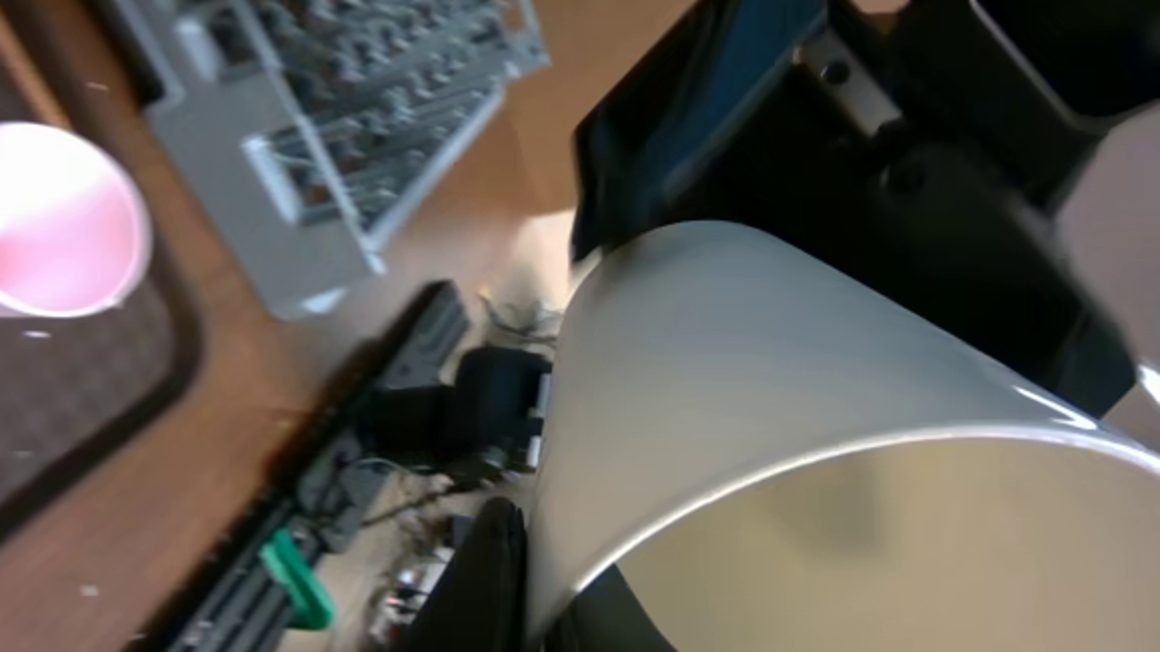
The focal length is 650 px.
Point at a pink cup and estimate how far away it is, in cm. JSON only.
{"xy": [25, 219], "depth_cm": 28.4}
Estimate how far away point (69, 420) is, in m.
0.328
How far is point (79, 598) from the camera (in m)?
0.323
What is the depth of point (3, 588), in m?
0.295
